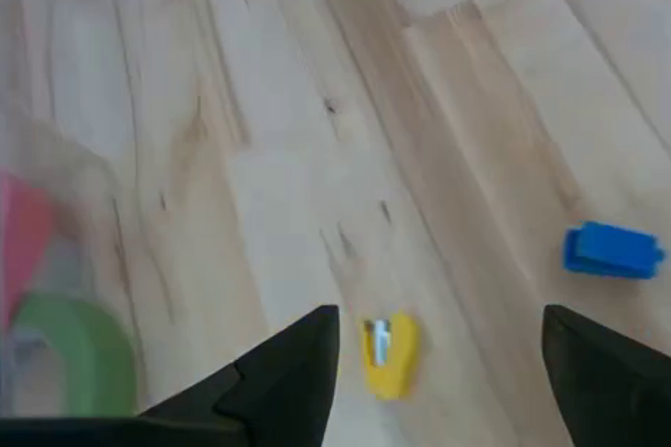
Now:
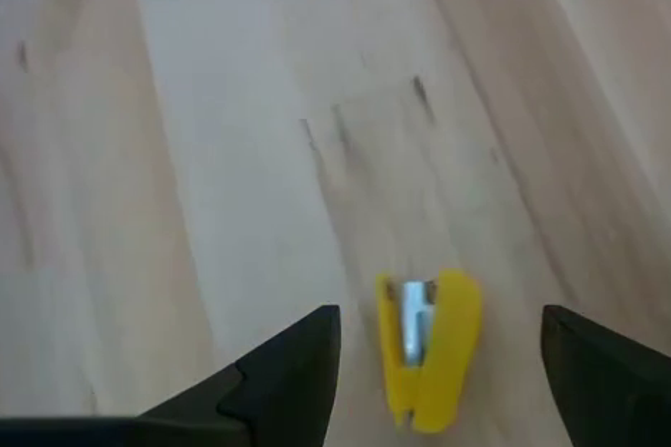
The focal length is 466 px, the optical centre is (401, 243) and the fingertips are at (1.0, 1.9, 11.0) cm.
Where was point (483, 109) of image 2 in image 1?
[420, 217]
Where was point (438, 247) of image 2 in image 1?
[397, 301]
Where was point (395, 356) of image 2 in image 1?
[369, 360]
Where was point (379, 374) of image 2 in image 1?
[360, 371]
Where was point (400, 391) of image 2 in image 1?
[371, 380]
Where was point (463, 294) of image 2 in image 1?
[404, 326]
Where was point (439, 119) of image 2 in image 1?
[395, 224]
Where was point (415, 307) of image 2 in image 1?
[380, 334]
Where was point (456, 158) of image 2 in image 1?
[405, 247]
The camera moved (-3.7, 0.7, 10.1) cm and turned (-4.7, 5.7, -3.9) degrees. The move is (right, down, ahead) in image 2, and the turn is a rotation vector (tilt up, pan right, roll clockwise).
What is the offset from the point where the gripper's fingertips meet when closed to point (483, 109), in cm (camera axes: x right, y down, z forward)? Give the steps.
Same point in image 1: (420, 217)
Lens distortion: small
Corrected for the turn = (420, 217) rotated by (4.7, -5.7, 3.9) degrees = (377, 178)
Disparity in x = 377 - 483 = -106 px
Pixels from centre = 377 - 401 = -24 px
Depth = (focal length * move right - pixels from centre * move ahead) / disparity = (466 * (-3.7) - (-24) * 10.1) / (-106) = (-1724.2 - (-242.4)) / (-106) = -1481.8 / (-106) = 14.0 cm
Right of the camera = (x - centre x) * depth / focal length = (483 - 401) * 14.0 / 466 = 2.5 cm
Down from the camera = (y - centre y) * depth / focal length = (109 - 243) * 14.0 / 466 = -4.0 cm
Offset = (right, down, depth) - fingertips = (2.5, -4.0, 14.0) - (1.0, 1.9, 11.0) = (1.5, -5.9, 3.0) cm
Between the fingers? no
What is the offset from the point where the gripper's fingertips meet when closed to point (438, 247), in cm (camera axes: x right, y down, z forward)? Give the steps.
Same point in image 1: (397, 301)
Lens distortion: small
Corrected for the turn = (397, 301) rotated by (4.7, -5.7, 3.9) degrees = (348, 261)
Disparity in x = 348 - 438 = -90 px
Pixels from centre = 348 - 401 = -53 px
Depth = (focal length * move right - pixels from centre * move ahead) / disparity = (466 * (-3.7) - (-53) * 10.1) / (-90) = (-1724.2 - (-535.3)) / (-90) = -1188.9 / (-90) = 13.2 cm
Right of the camera = (x - centre x) * depth / focal length = (438 - 401) * 13.2 / 466 = 1.0 cm
Down from the camera = (y - centre y) * depth / focal length = (247 - 243) * 13.2 / 466 = 0.1 cm
Offset = (right, down, depth) - fingertips = (1.0, 0.1, 13.2) - (1.0, 1.9, 11.0) = (0.0, -1.8, 2.2) cm
Between the fingers? no
